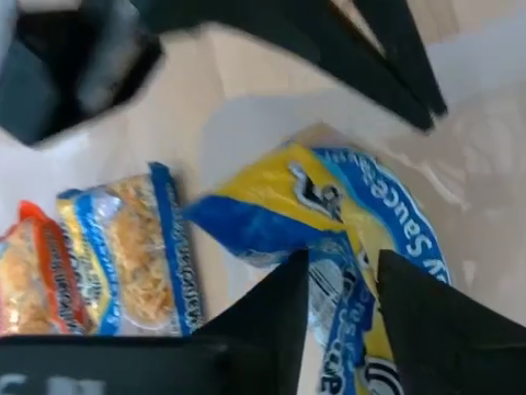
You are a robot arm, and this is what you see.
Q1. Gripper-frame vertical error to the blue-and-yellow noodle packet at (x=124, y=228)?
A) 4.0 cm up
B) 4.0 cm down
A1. B)

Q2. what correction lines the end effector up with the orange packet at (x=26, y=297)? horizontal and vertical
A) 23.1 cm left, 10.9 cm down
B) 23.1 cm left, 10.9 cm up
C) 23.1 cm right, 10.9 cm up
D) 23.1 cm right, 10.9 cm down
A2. A)

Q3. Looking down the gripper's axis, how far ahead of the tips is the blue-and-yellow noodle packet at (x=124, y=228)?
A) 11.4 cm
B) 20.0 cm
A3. A)

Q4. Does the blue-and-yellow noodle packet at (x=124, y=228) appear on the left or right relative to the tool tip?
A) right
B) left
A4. B)

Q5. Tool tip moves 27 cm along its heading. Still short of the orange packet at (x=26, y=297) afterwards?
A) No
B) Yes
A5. A)

